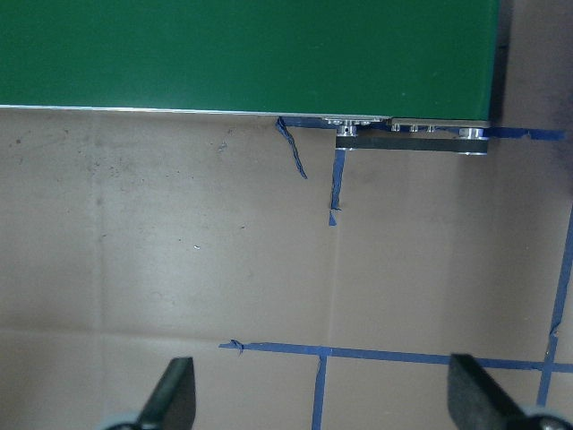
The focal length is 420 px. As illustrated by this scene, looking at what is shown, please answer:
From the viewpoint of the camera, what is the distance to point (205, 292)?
1.464 feet

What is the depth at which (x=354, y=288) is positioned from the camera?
0.437m

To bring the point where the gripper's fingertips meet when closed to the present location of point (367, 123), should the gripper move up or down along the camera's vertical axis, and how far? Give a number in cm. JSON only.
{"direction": "up", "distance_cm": 13.5}

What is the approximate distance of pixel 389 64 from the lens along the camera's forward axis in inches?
13.11

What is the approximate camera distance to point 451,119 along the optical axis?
333 millimetres

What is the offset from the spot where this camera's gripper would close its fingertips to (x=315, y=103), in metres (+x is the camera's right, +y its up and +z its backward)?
(0.010, 0.148, -0.178)

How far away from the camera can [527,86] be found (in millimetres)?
396

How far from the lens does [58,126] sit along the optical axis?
0.424m

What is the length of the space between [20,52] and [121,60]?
0.285 ft

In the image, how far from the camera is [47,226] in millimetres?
442

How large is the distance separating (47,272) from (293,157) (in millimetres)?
295

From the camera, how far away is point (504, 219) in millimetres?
418

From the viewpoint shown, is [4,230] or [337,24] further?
[4,230]

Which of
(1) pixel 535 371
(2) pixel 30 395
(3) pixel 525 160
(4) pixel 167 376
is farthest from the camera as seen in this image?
(2) pixel 30 395

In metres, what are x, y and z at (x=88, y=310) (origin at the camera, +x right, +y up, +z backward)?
(-0.220, -0.105, -0.456)

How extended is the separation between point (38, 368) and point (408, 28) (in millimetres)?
518

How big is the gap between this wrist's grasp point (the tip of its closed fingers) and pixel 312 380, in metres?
0.322

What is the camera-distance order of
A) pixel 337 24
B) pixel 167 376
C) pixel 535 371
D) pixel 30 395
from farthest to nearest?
pixel 30 395, pixel 535 371, pixel 337 24, pixel 167 376

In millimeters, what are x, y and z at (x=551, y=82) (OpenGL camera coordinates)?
(251, 126, -394)

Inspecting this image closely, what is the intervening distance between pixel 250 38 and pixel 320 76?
6.4 cm

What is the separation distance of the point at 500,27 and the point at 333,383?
15.59 inches

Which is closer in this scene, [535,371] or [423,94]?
[423,94]

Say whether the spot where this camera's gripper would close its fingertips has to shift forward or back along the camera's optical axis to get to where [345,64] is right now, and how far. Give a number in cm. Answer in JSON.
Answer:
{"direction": "forward", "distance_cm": 17.4}

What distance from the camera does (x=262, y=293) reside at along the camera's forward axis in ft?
1.454

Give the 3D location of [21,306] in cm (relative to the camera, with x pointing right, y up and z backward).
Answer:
(-29.6, -10.2, -45.9)

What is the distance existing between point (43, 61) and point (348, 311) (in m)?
0.366

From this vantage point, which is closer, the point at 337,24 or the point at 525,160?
the point at 337,24
